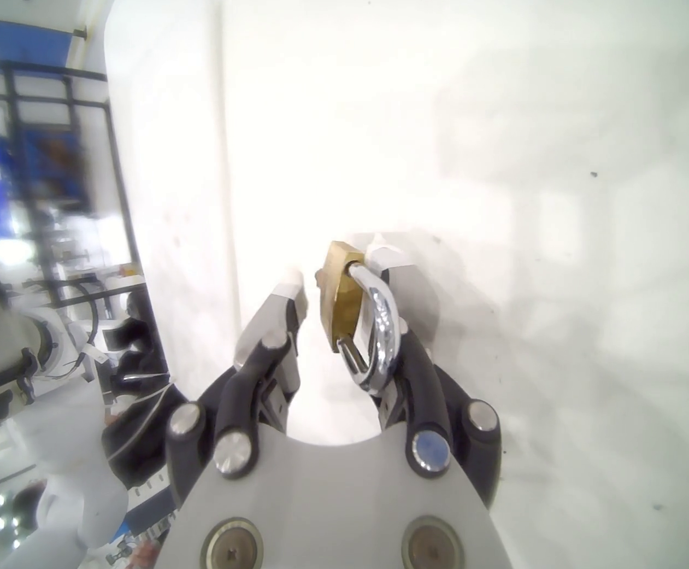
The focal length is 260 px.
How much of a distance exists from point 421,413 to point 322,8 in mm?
177

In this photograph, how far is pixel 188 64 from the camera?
0.194m

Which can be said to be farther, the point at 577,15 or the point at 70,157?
the point at 70,157

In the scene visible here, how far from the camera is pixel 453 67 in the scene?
9.0 centimetres

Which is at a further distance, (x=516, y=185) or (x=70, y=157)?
(x=70, y=157)

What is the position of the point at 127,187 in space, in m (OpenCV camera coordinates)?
(-0.336, -0.149, 0.380)

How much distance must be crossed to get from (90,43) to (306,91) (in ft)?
13.636

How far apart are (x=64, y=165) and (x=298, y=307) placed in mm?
4200

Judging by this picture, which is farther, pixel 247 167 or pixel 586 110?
pixel 247 167

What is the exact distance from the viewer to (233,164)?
190 mm

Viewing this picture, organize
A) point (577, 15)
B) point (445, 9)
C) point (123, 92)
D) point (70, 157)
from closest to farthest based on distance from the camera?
point (577, 15)
point (445, 9)
point (123, 92)
point (70, 157)

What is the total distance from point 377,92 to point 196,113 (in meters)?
0.174

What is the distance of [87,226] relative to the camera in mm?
2739

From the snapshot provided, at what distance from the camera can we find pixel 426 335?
0.125 metres

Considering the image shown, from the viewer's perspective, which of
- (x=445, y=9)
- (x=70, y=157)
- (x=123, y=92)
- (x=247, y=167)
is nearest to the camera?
(x=445, y=9)

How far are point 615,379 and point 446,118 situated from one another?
0.110 m

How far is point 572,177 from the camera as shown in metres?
0.078

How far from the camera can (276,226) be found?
0.579 feet

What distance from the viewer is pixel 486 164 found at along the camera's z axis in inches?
3.64

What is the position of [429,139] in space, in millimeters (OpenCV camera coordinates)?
(34, -58, 102)

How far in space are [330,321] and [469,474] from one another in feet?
0.224

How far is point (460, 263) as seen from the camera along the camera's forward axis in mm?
107

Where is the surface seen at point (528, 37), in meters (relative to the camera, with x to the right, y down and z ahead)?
(0.059, -0.079, 0.074)
